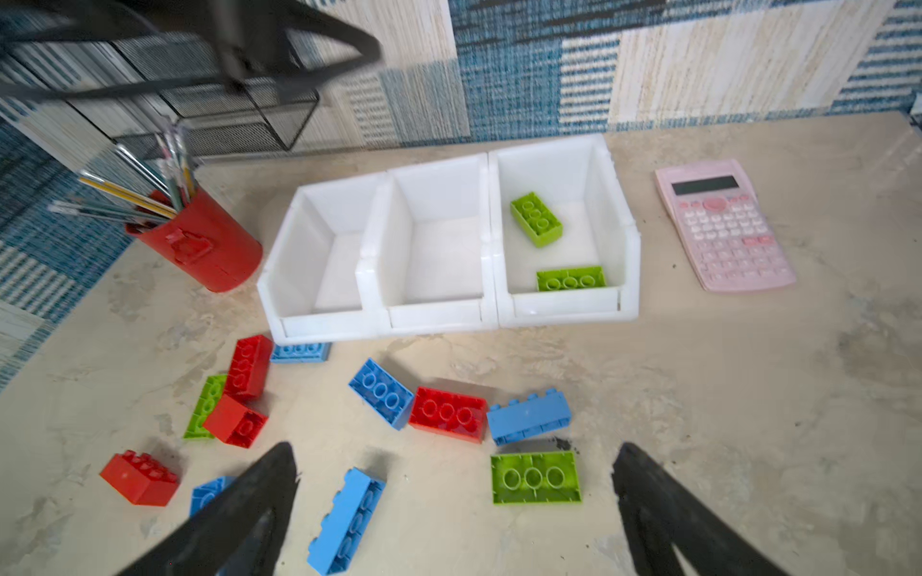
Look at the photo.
Query: For the longest reach from an image edge to the red lego at (136, 474), should the arm enter from the left or right edge?
Result: Right.
Query: If the image were flipped top to bottom before planning, on which side, left or right, would the red lego at (136, 474) appear?
Result: Left.
